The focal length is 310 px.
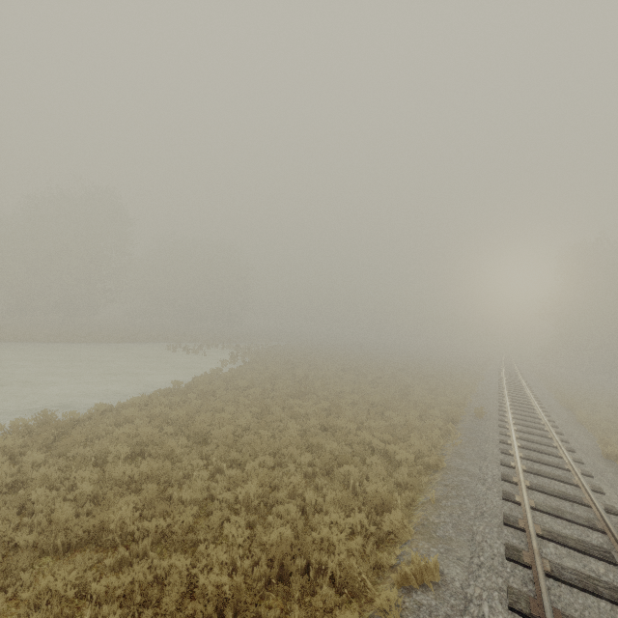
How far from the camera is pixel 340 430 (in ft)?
40.6

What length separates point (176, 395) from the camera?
15.1 metres

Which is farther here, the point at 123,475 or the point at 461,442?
the point at 461,442

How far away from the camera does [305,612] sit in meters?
4.42

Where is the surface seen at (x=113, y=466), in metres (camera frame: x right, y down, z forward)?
(-5.12, 4.13, 8.09)

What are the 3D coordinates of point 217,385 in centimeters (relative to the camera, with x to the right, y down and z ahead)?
(-505, 425, 1709)

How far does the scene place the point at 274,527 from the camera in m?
6.52

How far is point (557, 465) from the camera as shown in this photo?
10.2 m

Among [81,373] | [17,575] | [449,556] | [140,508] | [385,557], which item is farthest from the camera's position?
[81,373]

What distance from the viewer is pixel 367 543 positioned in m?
6.50

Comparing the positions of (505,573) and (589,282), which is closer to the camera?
(505,573)

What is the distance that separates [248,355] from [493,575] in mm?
26616

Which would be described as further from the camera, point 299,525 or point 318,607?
point 299,525

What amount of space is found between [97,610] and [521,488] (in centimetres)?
933

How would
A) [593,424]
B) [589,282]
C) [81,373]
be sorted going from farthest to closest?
[589,282] → [81,373] → [593,424]

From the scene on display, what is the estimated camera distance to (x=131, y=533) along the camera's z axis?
6.12 metres
